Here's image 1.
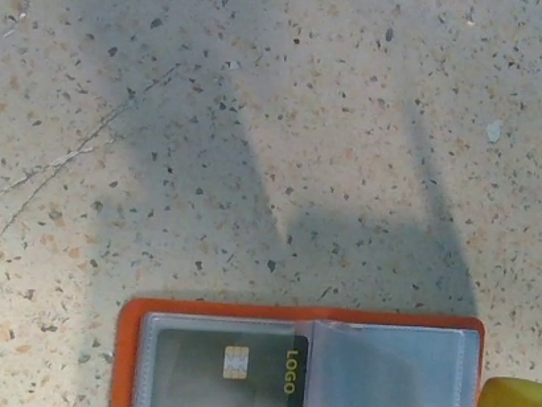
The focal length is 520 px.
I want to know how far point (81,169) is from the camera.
16.9 cm, roughly.
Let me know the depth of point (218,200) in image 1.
Approximately 18.7 cm.
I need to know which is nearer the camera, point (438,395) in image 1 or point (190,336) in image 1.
That's point (190,336) in image 1.
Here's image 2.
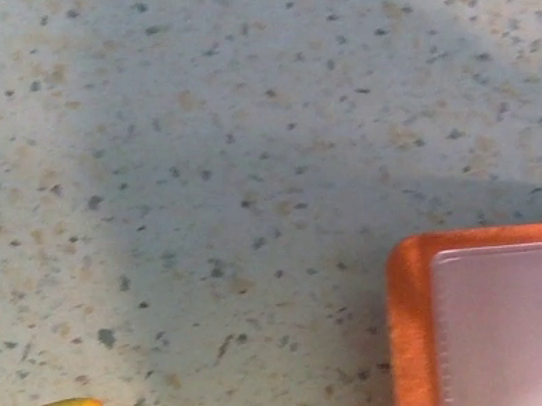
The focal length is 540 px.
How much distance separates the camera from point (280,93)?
Looks like 12.3 cm.
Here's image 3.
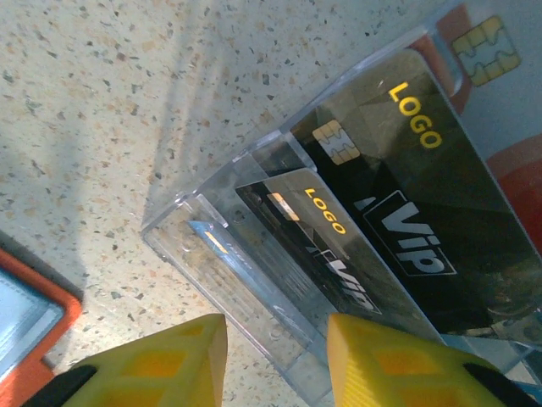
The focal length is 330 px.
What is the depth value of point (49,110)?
Maybe 12.7 cm.
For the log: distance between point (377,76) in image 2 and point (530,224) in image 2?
About 4.8 cm, straight-line.
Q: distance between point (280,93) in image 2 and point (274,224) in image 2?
That's roughly 3.0 cm.
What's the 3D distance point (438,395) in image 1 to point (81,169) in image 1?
Around 16.4 cm.
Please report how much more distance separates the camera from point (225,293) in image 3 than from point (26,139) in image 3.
Roughly 2.7 cm.
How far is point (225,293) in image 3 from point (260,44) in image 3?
11.1 cm or so.
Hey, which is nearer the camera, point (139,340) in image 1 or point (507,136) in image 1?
Point (139,340) in image 1 is the nearer one.
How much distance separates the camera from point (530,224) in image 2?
Close to 11.3 cm.
